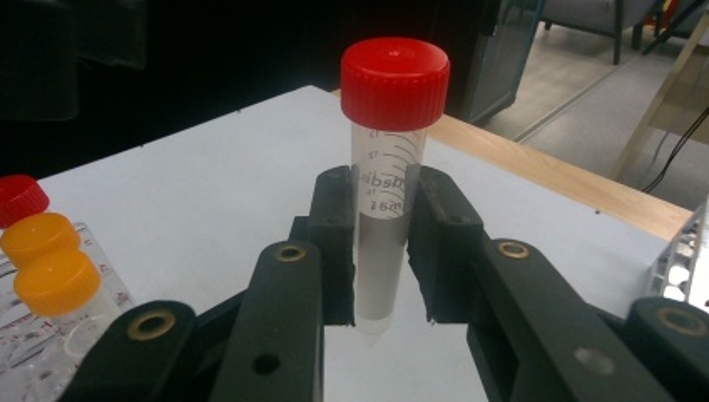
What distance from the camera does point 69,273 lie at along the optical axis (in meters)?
0.117

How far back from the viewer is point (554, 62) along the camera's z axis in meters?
2.812

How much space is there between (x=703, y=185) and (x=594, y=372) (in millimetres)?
2135

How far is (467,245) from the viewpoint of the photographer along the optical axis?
0.250 feet

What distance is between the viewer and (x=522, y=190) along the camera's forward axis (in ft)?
1.173

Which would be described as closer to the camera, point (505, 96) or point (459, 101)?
point (459, 101)

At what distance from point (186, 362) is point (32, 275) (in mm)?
100

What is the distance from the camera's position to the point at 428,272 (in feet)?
0.272

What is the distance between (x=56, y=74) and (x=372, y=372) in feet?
0.670

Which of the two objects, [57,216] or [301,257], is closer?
[301,257]

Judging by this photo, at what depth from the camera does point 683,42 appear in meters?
3.241

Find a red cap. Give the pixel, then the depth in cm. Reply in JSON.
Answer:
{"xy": [19, 200], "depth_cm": 13.7}

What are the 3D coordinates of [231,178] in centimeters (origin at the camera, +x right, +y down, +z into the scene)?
(-12.1, -2.2, 35.8)

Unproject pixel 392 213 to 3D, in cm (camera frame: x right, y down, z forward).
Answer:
(0.9, 0.3, 8.5)

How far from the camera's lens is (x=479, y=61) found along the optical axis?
4.650ft

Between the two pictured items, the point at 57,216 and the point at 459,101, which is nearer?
the point at 57,216

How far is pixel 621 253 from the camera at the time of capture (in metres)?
0.295

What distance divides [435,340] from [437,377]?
0.078 ft
